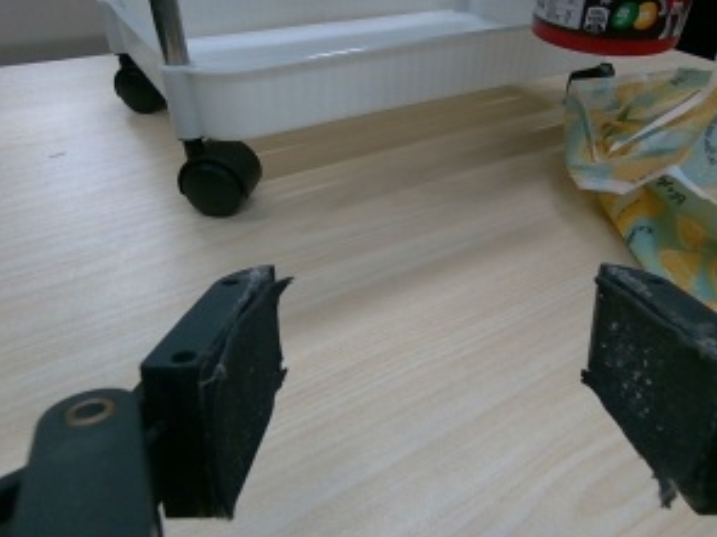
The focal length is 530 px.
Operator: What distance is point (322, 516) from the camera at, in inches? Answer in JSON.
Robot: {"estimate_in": 6.1}
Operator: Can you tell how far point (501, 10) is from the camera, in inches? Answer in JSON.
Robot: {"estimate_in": 17.8}
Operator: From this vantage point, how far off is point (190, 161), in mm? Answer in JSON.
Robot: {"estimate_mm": 267}
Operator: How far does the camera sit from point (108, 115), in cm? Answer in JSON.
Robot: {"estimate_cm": 38.6}
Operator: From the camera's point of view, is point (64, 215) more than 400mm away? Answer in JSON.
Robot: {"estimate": false}
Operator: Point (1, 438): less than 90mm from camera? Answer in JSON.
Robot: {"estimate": false}
